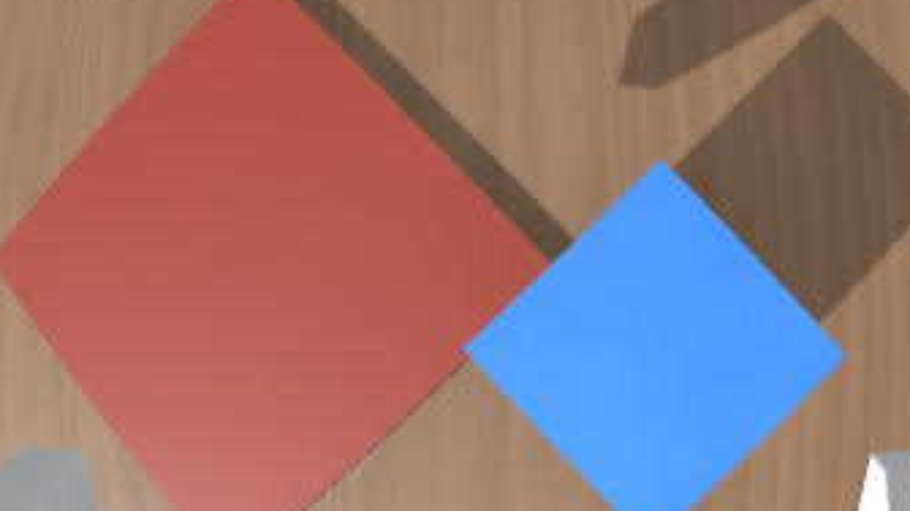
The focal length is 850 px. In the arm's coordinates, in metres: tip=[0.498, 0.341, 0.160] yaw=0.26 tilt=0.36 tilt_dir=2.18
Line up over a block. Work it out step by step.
Block: pixel (656, 351)
Where the gripper would land: (525, 425)
Offset right in the picture ≈ 0.025 m
Offset up in the picture ≈ 0.019 m
Picture right, in the arm's axes = (cos(yaw), sin(yaw)) = (cos(0.26), sin(0.26)) = (0.966, 0.257)
Picture up, in the arm's axes = (-sin(yaw), cos(yaw)) = (-0.257, 0.966)
Move = offset right × picture right + offset up × picture up = 0.025 × (0.966, 0.257) + 0.019 × (-0.257, 0.966) = (0.019, 0.025) m
Target = tip + move = (0.498, 0.341) + (0.019, 0.025) = (0.517, 0.366) m
Length of the move = √(0.019² + 0.025²) = 0.031 m
Lined up already (within 0.02 m)? 0.031 ≥ 0.02, so no
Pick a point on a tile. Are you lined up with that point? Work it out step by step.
Tile: pixel (262, 267)
Where the gripper would land: (525, 425)
Offset right in the picture ≈ -0.060 m
Offset up in the picture ≈ 0.035 m
Picture right, in the arm's axes = (cos(yaw), sin(yaw)) = (cos(0.26), sin(0.26)) = (0.966, 0.257)
Picture up, in the arm's axes = (-sin(yaw), cos(yaw)) = (-0.257, 0.966)
Move = offset right × picture right + offset up × picture up = -0.060 × (0.966, 0.257) + 0.035 × (-0.257, 0.966) = (-0.067, 0.018) m
Target = tip + move = (0.498, 0.341) + (-0.067, 0.018) = (0.431, 0.359) m
Length of the move = √((-0.067)² + 0.018²) = 0.069 m
Lined up (within 0.02 m)? 0.069 ≥ 0.02, so no
